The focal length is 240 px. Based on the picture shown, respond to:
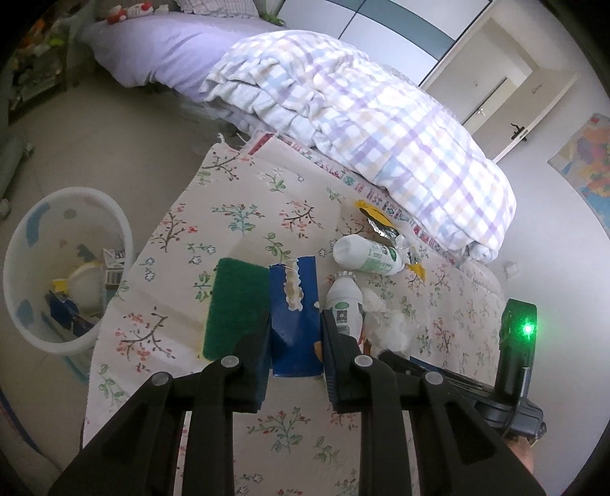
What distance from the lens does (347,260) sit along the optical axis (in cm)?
24.9

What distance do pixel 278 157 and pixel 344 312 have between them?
0.23 metres

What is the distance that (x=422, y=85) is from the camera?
1625 millimetres

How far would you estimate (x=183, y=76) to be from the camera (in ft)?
1.45

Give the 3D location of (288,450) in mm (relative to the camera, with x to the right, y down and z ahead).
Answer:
(-9, 170, 154)

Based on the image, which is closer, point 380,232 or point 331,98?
point 380,232

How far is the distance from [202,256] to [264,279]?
69 millimetres

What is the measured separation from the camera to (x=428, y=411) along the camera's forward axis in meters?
0.05

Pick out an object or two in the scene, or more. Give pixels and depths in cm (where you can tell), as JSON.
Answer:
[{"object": "torn blue box", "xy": [294, 305], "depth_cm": 11.6}, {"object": "green sponge", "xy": [236, 305], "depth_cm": 17.2}, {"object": "floral bed cover", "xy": [244, 214], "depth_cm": 25.7}, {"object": "white bin", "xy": [69, 267]}, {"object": "yellow wrapper", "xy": [376, 221], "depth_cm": 30.4}]

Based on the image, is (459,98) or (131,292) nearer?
(131,292)

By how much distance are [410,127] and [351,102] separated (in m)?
0.11

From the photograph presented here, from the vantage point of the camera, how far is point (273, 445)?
15.3cm

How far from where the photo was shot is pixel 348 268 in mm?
283

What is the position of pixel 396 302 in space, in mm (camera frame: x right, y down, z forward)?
(134, 62, 294)

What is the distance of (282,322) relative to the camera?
0.371 feet

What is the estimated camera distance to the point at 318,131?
35.3cm

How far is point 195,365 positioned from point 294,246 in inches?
6.42
